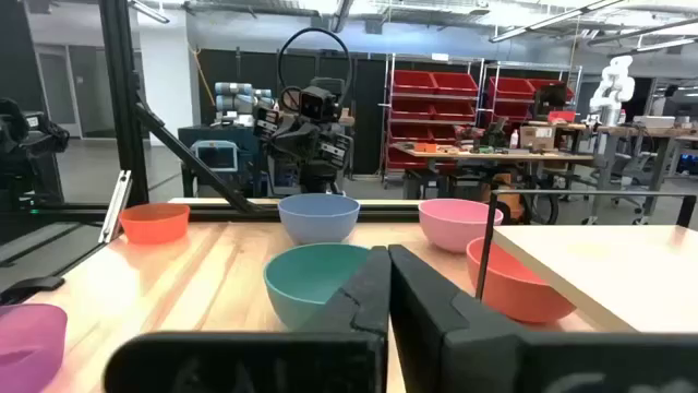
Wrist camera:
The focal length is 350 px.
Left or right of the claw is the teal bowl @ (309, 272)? My answer: left.
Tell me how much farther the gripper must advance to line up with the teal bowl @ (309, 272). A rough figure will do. 0.30 m or so.
